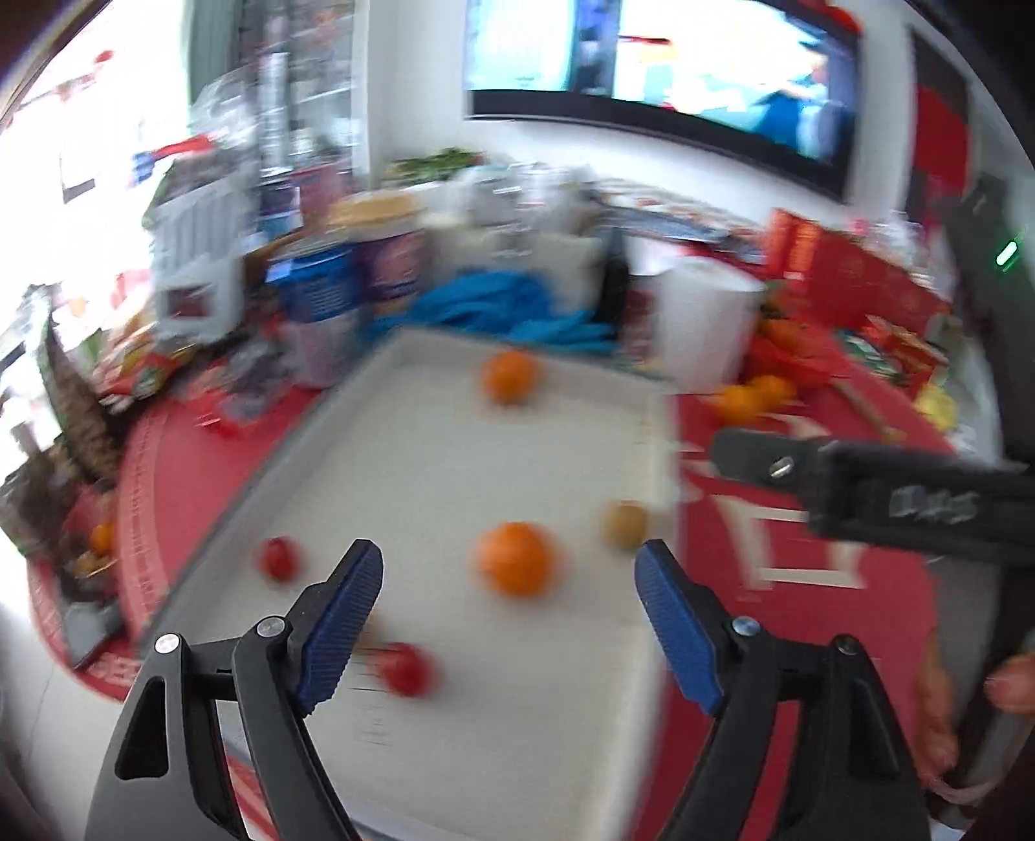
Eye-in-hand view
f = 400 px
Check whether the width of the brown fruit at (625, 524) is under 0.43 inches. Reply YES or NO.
NO
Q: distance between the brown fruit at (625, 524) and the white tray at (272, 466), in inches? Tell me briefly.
roughly 7.2 inches
